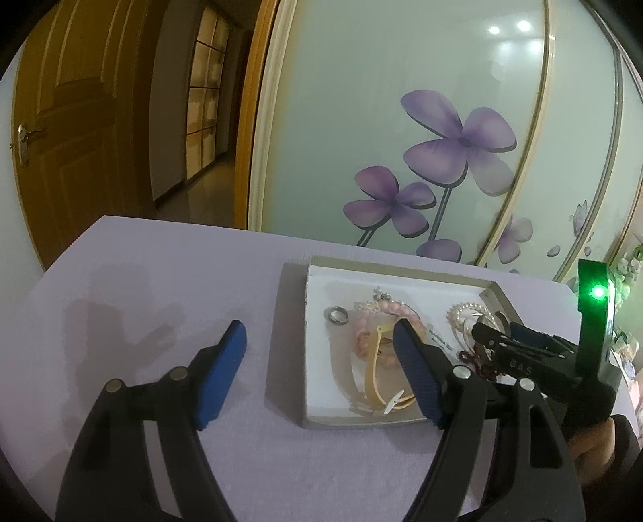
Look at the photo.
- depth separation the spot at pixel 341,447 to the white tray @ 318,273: 14.8 cm
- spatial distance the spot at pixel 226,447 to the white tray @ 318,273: 21.2 cm
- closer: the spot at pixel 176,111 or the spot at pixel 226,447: The spot at pixel 226,447
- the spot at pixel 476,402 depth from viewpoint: 5.7 cm
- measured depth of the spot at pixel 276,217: 70.5 cm
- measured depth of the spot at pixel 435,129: 54.4 cm
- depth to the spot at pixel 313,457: 13.5 cm
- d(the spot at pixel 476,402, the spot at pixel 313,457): 13.4 cm
